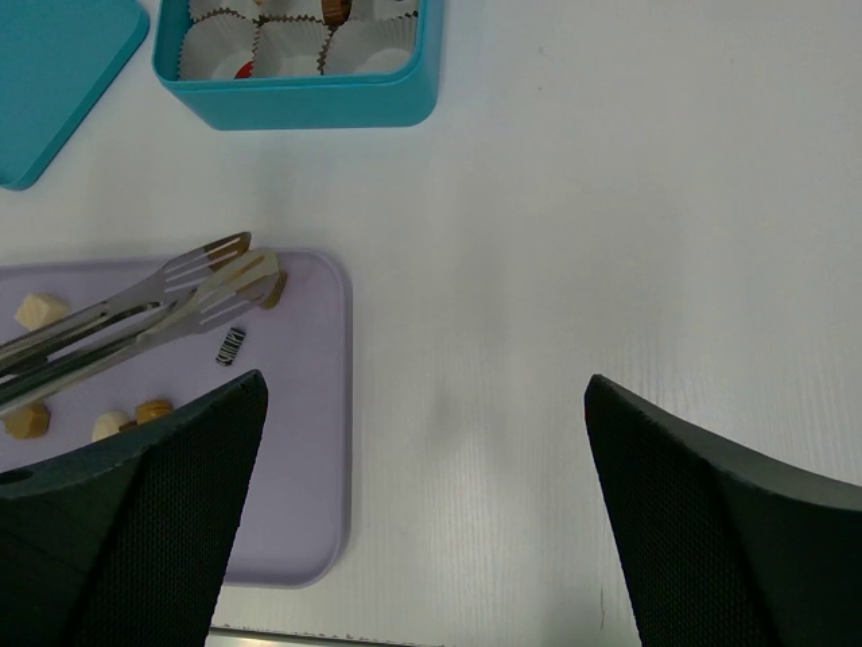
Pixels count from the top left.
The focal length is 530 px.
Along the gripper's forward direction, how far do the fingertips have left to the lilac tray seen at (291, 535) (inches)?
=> The lilac tray is 1.2 in ahead.
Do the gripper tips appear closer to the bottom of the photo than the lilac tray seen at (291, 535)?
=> No.
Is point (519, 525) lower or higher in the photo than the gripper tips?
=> Point (519, 525) is lower in the photo.
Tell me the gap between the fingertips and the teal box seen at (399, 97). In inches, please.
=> 9.7 in away.
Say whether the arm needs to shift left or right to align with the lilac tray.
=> It's left for the lilac tray.
